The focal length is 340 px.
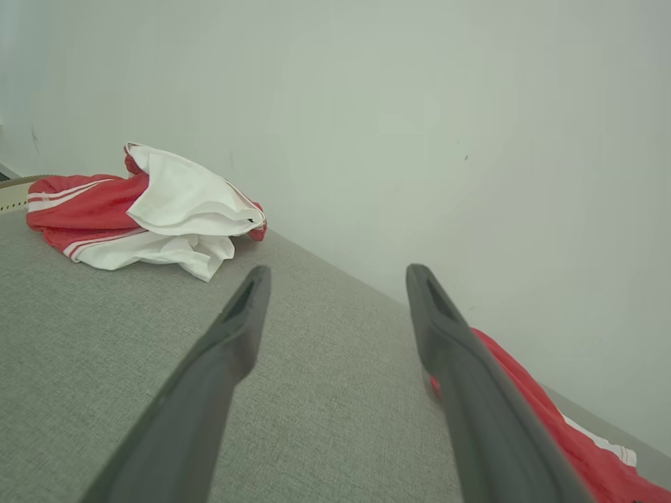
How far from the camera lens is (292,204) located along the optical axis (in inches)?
27.77

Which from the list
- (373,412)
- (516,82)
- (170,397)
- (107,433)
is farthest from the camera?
(516,82)

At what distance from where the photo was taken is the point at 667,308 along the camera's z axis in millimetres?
646

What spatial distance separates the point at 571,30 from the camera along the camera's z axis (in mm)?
530

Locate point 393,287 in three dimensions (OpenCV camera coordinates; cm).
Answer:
(12.3, 7.6, 72.5)

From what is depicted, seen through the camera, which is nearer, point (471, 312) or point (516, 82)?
point (516, 82)

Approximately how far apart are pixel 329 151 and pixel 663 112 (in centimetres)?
57.3

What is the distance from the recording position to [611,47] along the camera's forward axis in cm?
52.7

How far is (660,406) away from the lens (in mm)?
712

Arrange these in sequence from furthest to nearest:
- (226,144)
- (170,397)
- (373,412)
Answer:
(226,144) > (373,412) > (170,397)

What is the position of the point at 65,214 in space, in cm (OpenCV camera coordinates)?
(-25.0, -3.5, 30.8)

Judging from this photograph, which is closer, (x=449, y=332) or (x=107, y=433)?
(x=449, y=332)

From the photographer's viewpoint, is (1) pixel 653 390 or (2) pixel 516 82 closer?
(2) pixel 516 82

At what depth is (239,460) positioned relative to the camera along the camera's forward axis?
0.721 ft

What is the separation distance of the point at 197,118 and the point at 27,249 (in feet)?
1.57

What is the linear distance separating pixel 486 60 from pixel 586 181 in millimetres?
280

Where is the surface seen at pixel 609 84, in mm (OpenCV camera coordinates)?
(454, -278, 545)

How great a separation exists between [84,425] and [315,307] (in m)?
0.23

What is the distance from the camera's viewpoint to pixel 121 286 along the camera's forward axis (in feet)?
0.95

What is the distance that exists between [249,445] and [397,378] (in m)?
0.17

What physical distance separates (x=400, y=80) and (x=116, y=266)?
0.54 metres

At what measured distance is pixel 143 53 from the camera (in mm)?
658

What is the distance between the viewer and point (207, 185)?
0.35m
